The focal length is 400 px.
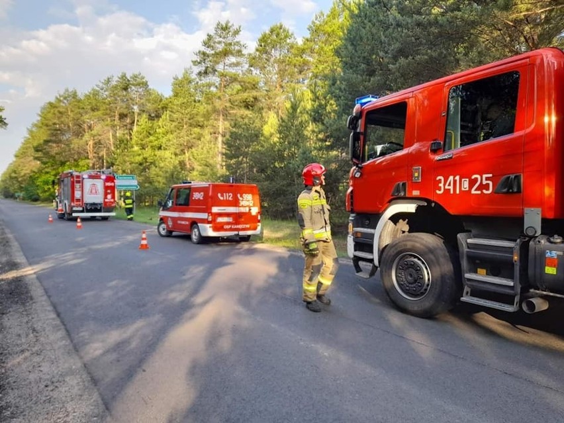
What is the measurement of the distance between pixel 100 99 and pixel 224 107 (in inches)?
1097

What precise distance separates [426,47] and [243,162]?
14.8m

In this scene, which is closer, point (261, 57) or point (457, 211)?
point (457, 211)

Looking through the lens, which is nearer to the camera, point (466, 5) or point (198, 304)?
point (198, 304)

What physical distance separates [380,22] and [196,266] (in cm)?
837

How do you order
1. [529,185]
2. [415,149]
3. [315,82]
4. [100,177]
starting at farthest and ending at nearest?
1. [100,177]
2. [315,82]
3. [415,149]
4. [529,185]

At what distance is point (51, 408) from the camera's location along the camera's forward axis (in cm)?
308

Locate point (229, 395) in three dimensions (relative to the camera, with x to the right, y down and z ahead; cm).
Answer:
(-42, 147, 321)

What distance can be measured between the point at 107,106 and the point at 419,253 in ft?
181

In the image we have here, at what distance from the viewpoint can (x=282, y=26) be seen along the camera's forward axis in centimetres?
3600

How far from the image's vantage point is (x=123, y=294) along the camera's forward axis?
6.46 metres

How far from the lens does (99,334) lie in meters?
4.67

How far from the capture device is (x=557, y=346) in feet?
13.6

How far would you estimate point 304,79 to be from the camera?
117 ft

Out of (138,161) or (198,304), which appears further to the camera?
(138,161)

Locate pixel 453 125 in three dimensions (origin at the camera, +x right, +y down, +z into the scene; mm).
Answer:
(2072, -1042, 4844)

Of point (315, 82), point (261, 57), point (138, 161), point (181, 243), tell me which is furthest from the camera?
point (138, 161)

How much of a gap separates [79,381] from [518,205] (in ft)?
15.0

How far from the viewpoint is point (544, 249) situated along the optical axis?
13.0ft

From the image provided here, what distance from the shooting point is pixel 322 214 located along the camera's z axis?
17.9 ft

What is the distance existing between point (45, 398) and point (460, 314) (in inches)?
188

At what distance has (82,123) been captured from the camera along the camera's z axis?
55969mm

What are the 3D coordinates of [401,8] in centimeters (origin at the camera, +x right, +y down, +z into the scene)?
(303, -515, 1014)
